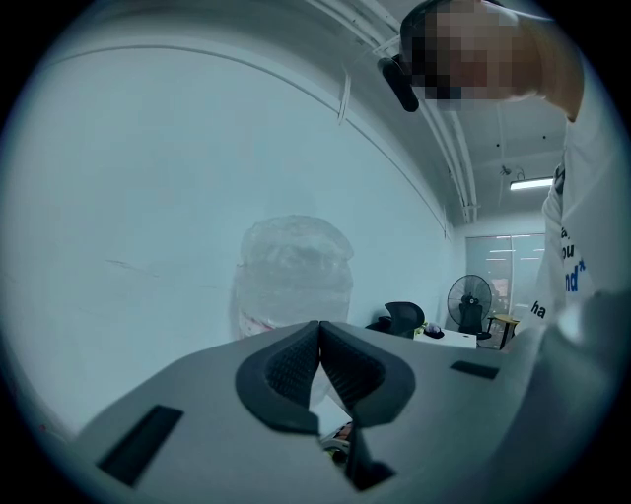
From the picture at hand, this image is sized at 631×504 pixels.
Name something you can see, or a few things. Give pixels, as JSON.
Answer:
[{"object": "white wall", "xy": [148, 197]}]

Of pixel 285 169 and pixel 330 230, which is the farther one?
pixel 285 169

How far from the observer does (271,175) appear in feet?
1.54

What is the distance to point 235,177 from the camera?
40.2 centimetres

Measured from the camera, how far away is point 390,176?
3.157 feet

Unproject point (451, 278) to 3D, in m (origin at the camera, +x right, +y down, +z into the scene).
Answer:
(2.882, 0.614, 2.548)

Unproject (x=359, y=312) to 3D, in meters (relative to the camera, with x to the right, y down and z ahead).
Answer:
(0.212, 0.320, 0.707)

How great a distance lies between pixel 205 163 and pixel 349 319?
2.729 feet

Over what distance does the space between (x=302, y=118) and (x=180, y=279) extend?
30.42 inches

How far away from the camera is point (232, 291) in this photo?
1.276ft

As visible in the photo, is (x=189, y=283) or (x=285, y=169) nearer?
(x=189, y=283)

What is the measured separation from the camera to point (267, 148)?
18.07 inches

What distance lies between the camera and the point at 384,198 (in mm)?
875

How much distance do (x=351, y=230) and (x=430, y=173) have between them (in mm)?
2191

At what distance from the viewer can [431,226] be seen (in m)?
1.54

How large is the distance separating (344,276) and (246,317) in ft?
0.67

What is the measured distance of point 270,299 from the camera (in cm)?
23.7

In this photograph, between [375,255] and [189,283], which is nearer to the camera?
[189,283]
